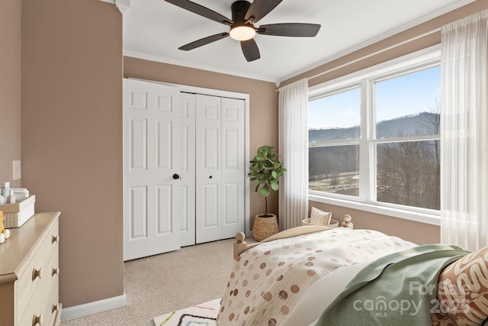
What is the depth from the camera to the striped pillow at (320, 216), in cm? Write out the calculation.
Opposite edges: (310, 216), (331, 216)
Real size parallel to the image plane: about 28.4 cm
Apparent size = 331 - 310 = 21 px
Focal length: about 270 px
Distance from the camera = focal length * real size / apparent size = 270 * 28.4 / 21 = 365.1 cm
